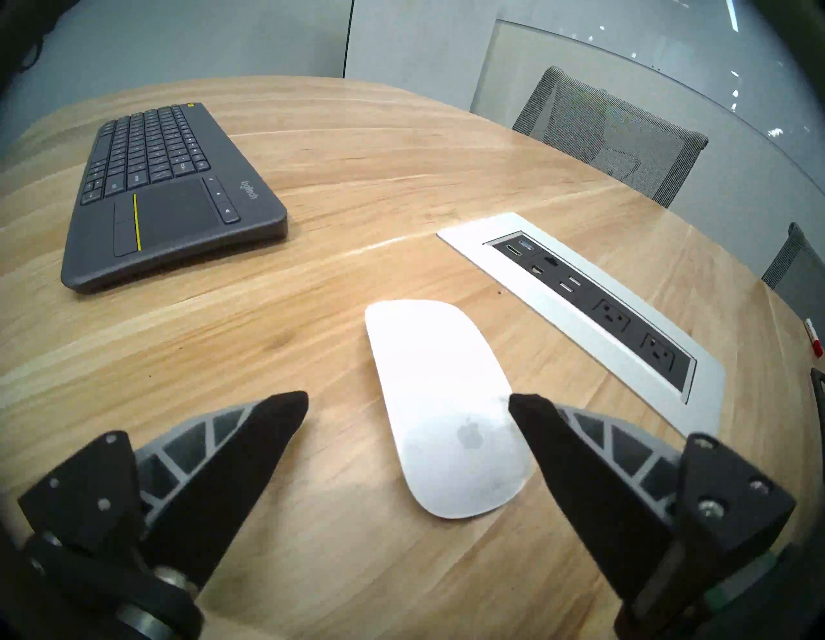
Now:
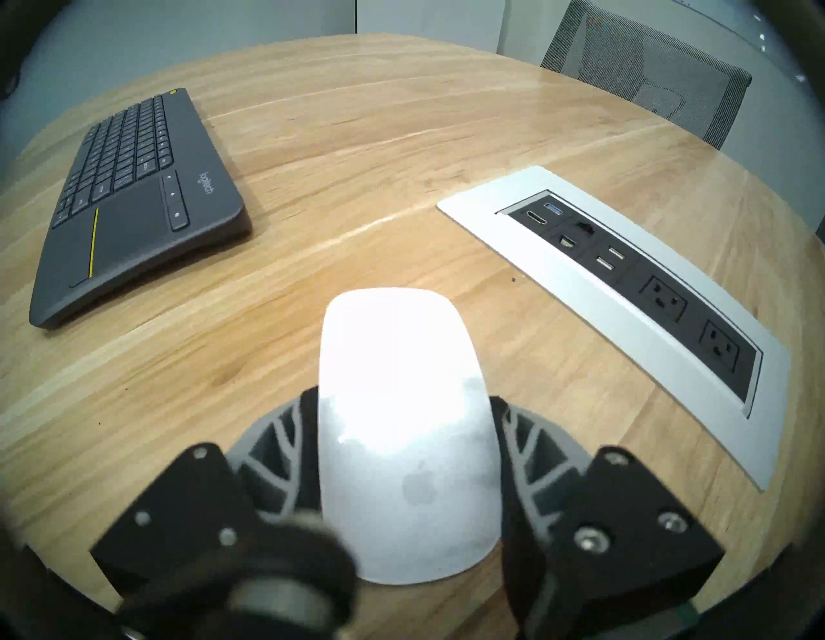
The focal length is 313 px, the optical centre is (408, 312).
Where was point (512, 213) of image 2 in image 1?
[495, 245]
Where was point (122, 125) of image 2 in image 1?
[143, 126]
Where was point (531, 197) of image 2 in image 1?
[508, 235]
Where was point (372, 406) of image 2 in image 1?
[409, 364]
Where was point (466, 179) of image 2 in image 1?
[457, 217]
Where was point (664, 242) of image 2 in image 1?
[612, 276]
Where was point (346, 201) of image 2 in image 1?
[363, 222]
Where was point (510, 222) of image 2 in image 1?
[494, 251]
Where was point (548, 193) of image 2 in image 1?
[521, 233]
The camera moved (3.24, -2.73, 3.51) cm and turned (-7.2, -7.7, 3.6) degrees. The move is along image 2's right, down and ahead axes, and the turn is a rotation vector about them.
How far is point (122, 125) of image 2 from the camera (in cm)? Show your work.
Same point in image 1: (143, 126)
Lens distortion: too large to triangulate
Estimated depth ≈ 26.0 cm
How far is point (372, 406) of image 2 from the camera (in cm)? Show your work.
Same point in image 1: (409, 364)
Lens distortion: small
Corrected for the turn = (409, 364) rotated by (7.2, 7.7, -3.6) degrees = (453, 323)
Parallax in y = 323 - 406 = -83 px
Pixels from centre = 323 - 312 = 11 px
Depth = (focal length · move down - pixels from centre · move ahead) / parallax = (313 · (-2.73) - 11 · 3.51) / (-83) = (-854.49 - 38.61) / (-83) = -893.1 / (-83) = 10.8 cm
